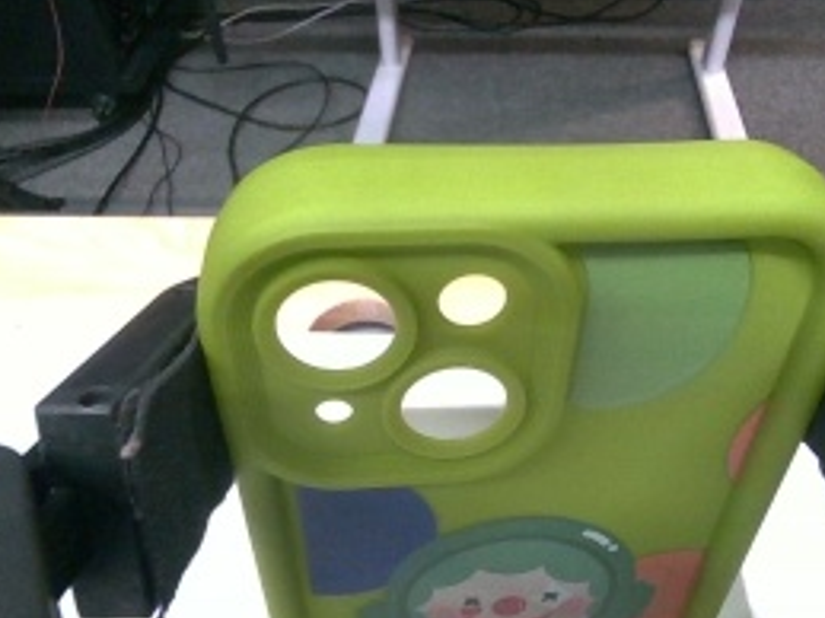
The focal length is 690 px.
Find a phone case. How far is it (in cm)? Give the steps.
Pixel: (523, 329)
Edges: (222, 403), (817, 397)
Span in the image = √((817 - 222)² + (403 - 397)²) = 595 px
Physical span ≈ 7.1 cm
Distance from the camera = focal length × physical span / span in the image = 690 × 7.1 / 595 = 8.2 cm
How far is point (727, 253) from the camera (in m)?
0.073
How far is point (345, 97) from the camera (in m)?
1.621
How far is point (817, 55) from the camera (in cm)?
171.1
